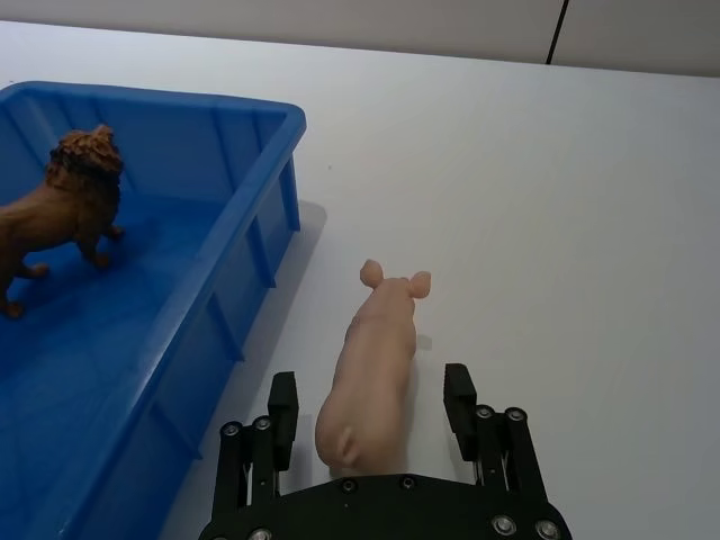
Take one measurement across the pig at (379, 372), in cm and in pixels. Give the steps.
Real size ≈ 2.8 cm
Edges: (336, 363), (411, 379)
Apparent size = sqrt((411 - 336)^2 + (379 - 363)^2) = 77 px
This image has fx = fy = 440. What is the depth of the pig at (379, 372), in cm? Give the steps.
Distance = focal length * real size / apparent size = 440 * 2.8 / 77 = 16.0 cm
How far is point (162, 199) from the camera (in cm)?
28.8
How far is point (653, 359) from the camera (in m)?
0.213
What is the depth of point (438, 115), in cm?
37.0
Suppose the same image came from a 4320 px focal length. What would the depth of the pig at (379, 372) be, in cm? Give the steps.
Distance = focal length * real size / apparent size = 4320 * 2.8 / 77 = 157.1 cm
